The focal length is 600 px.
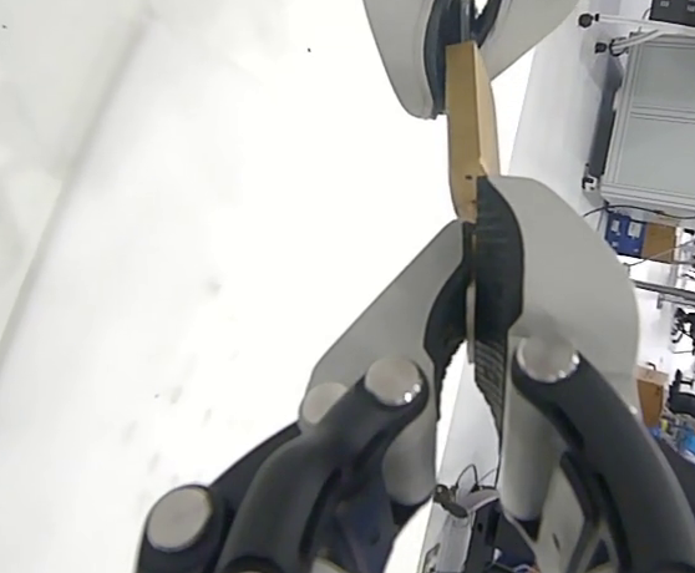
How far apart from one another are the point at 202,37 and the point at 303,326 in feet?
0.530

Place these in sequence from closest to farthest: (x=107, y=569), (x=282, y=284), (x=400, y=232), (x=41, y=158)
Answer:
1. (x=41, y=158)
2. (x=107, y=569)
3. (x=282, y=284)
4. (x=400, y=232)

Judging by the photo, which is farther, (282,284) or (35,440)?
(282,284)

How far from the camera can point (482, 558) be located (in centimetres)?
250.0

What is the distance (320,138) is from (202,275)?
0.321 ft

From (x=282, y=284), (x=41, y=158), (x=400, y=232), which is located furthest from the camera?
(x=400, y=232)

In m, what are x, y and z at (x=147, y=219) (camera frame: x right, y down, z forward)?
(-0.078, -0.028, 0.254)

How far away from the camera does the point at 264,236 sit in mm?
305

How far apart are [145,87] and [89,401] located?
0.125 meters

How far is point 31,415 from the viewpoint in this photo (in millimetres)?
238

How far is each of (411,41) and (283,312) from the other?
0.213 meters

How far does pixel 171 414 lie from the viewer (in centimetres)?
28.7

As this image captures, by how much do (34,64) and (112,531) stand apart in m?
0.190

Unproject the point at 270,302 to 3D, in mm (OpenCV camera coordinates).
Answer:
(-35, 7, 320)

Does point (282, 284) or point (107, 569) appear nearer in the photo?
point (107, 569)

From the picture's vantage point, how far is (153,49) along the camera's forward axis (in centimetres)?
23.7

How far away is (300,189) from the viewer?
318mm

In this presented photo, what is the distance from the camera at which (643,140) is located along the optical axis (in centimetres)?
260.9

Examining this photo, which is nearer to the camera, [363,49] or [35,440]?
[35,440]

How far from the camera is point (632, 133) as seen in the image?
8.676 ft

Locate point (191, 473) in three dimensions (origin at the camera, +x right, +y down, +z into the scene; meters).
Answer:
(-0.070, 0.087, 0.304)

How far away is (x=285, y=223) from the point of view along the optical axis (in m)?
0.315

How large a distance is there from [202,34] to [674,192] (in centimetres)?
277.4
